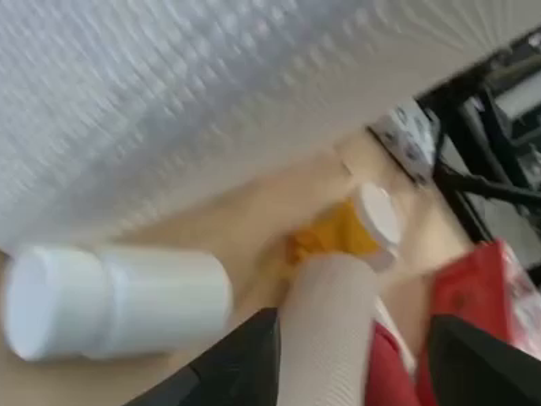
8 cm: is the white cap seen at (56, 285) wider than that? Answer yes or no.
no
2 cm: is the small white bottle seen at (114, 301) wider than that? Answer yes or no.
yes
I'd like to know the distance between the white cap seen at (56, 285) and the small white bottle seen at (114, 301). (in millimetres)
Roughly 20 mm.
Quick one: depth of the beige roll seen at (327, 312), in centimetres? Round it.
Estimated at 25 cm.
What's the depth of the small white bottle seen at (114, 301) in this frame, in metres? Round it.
That's 0.16 m.
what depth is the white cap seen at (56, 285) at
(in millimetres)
Maybe 147 mm.
